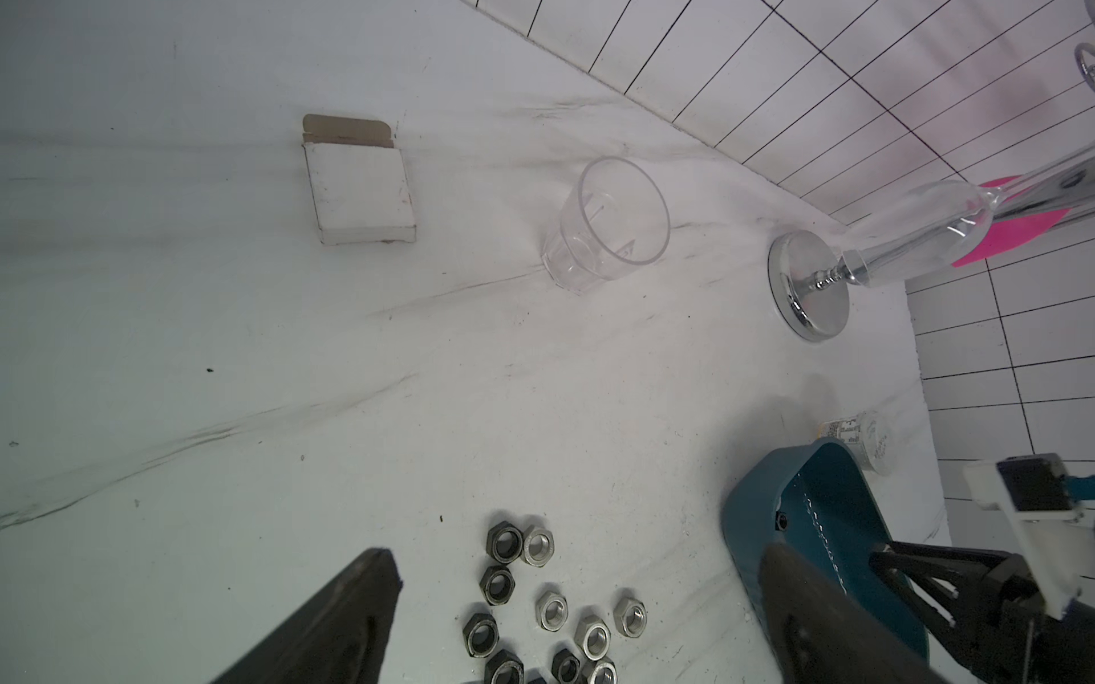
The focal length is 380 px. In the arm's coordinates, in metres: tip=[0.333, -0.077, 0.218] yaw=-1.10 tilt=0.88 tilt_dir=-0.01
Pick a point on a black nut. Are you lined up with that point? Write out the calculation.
Black nut: at (496, 582)
Spot straight below the gripper: (419, 500)
Offset right in the picture: about 0.057 m
Offset up in the picture: about -0.054 m
Picture right, in the arm's axes = (cos(yaw), sin(yaw)) = (cos(-1.10), sin(-1.10)) = (0.454, -0.891)
Picture up, in the arm's axes = (-sin(yaw), cos(yaw)) = (0.891, 0.454)
Move = offset right * picture right + offset up * picture up = 0.057 * (0.454, -0.891) + (-0.054) * (0.891, 0.454) = (-0.022, -0.075) m
Target = tip + move = (0.333, -0.077) + (-0.022, -0.075) = (0.311, -0.152) m
Distance to move = sqrt((-0.022)^2 + (-0.075)^2) = 0.078 m
Lined up (within 0.02 m)? 0.078 >= 0.02, so no
